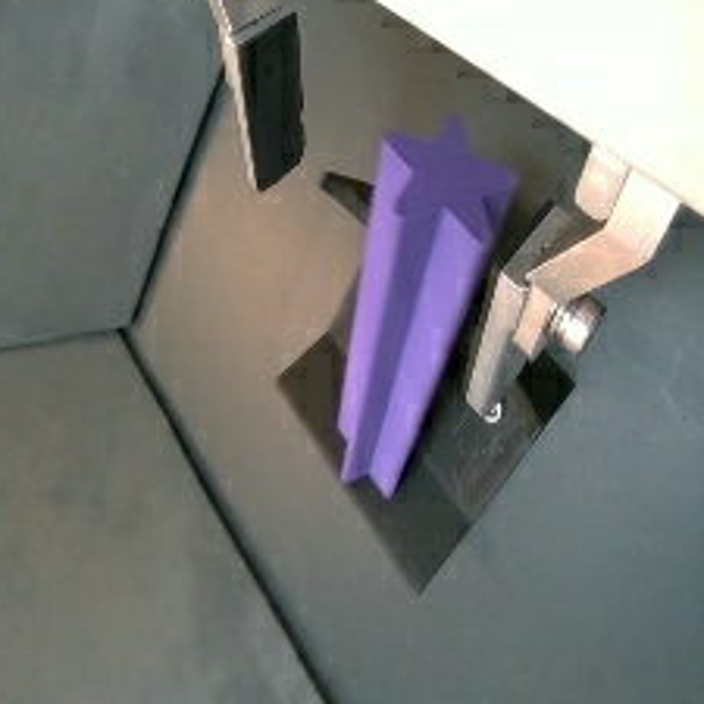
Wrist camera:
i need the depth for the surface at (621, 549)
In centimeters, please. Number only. 23.1
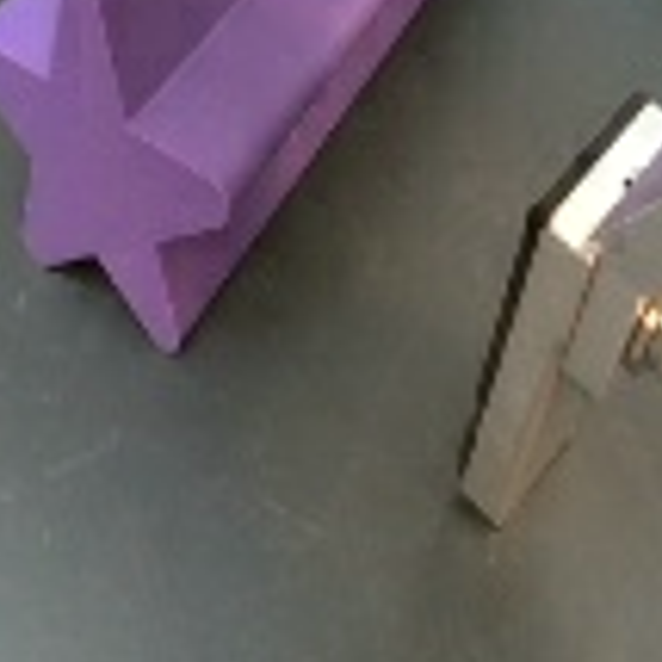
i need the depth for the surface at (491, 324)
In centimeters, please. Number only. 15.1
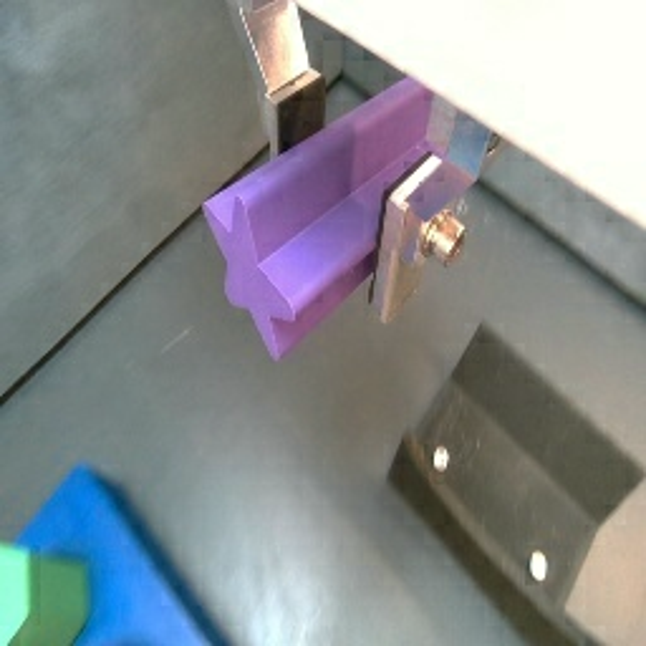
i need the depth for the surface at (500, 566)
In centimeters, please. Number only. 21.1
